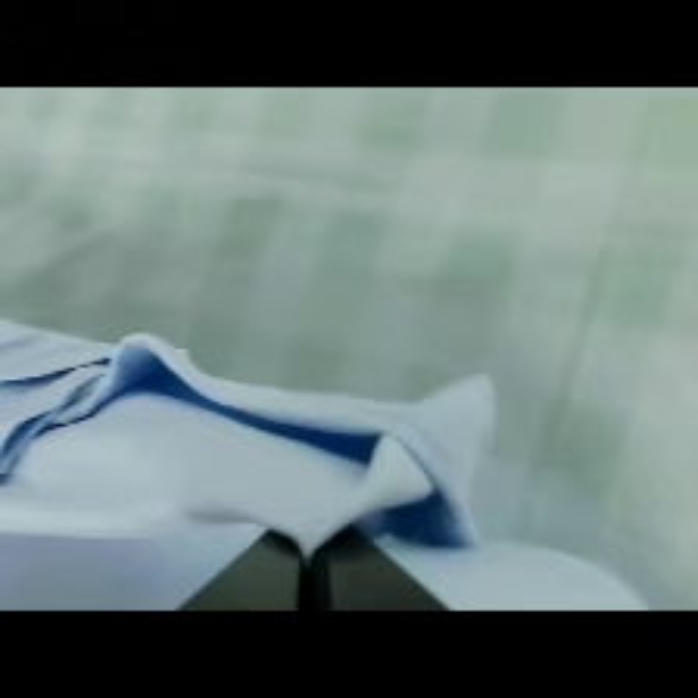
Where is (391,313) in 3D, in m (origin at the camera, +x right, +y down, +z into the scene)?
(0.051, -0.043, 0.410)

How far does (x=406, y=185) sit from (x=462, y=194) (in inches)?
1.39

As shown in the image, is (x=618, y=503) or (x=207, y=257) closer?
(x=618, y=503)

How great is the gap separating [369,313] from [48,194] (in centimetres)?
29.9

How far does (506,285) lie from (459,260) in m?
0.03

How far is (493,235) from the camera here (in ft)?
1.28

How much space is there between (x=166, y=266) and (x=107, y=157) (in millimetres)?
114

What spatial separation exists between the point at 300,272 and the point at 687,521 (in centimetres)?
24.9

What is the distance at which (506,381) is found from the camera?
0.37 meters

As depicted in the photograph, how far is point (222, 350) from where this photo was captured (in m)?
0.46

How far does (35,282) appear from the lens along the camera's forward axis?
0.55 m

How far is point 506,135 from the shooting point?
39.6cm

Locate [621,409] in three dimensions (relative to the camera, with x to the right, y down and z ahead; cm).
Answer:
(15.3, 1.1, 34.4)

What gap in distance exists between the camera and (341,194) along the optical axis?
1.439ft

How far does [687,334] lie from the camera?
337mm

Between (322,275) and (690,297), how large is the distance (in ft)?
0.65

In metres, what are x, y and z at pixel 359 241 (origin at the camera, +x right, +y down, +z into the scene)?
(0.034, -0.088, 0.427)

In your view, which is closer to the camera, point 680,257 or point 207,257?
point 680,257

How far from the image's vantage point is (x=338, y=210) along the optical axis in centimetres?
43.8

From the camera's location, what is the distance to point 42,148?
0.58 meters
